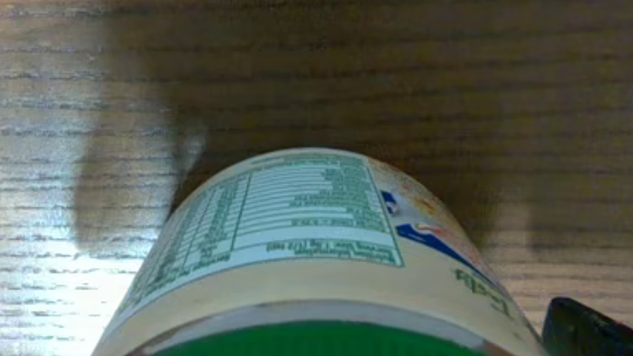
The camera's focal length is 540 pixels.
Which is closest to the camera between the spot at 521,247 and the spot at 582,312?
the spot at 582,312
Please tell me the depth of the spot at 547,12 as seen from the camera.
10.2 centimetres
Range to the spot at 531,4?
10.1 centimetres
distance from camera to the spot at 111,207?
11.1 centimetres
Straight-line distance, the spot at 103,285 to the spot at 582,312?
9.4 centimetres
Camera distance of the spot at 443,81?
10.5 centimetres
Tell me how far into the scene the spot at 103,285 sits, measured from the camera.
11.7 centimetres
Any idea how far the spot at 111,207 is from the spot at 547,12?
9.3 centimetres
